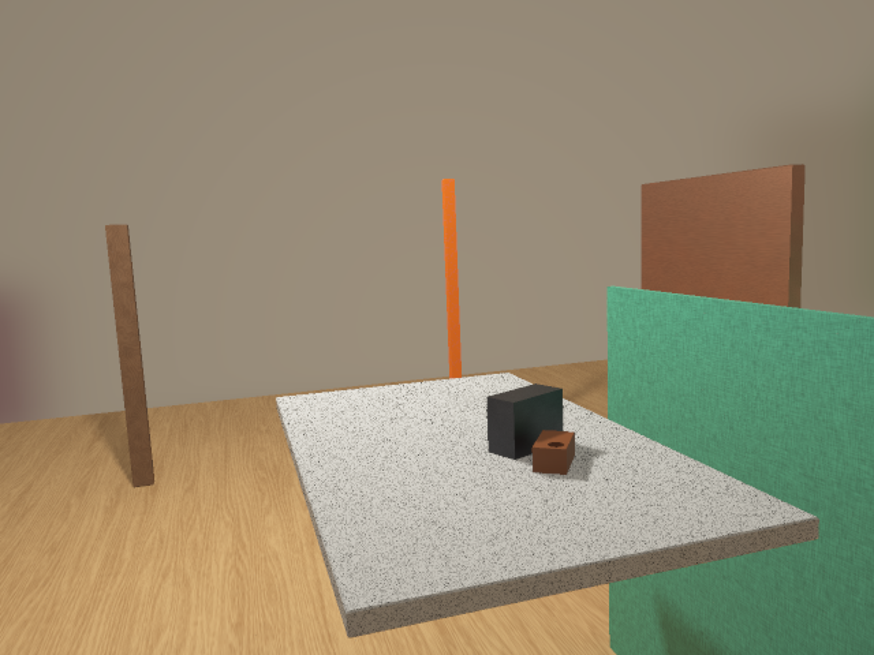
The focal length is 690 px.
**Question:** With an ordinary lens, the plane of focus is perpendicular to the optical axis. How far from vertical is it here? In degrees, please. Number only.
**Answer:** 8

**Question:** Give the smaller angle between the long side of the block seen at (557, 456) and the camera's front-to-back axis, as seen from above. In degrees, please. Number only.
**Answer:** 19

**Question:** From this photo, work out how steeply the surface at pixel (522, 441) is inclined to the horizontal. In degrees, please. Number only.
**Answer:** 90

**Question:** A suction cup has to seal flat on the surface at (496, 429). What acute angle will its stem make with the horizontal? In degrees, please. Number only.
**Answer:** 0

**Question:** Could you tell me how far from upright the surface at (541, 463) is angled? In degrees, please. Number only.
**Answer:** 0

